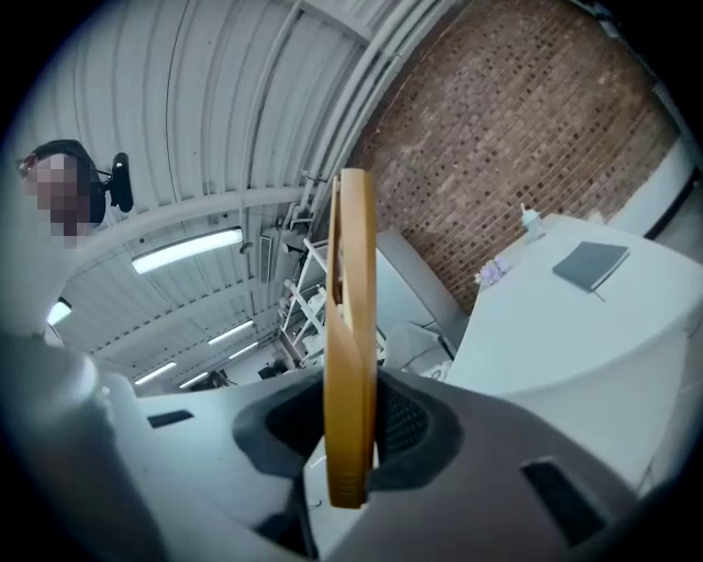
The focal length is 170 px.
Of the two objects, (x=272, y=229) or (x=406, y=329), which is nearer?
(x=406, y=329)

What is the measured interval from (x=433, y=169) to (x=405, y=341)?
151.9cm

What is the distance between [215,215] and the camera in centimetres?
165.2

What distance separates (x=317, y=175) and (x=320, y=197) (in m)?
0.287

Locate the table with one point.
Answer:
[549,328]

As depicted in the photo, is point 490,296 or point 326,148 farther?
point 326,148

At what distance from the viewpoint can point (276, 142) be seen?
141.7 cm

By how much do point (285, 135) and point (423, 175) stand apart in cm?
154.6

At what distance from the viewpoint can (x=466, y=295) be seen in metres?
1.451

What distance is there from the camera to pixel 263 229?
2427 millimetres

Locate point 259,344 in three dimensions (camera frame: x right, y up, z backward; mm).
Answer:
(-2980, -1949, -4821)

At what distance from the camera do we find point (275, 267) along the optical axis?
2967mm

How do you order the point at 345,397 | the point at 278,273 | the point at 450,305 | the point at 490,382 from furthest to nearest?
the point at 278,273, the point at 450,305, the point at 490,382, the point at 345,397

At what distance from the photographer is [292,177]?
1967mm

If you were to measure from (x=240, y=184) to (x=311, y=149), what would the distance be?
3.241ft

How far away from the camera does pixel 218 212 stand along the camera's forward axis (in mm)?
1486

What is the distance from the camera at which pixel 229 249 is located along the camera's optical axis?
224.4 centimetres

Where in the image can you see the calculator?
[352, 328]

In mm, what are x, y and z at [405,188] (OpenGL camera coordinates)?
(538, 956, -1482)
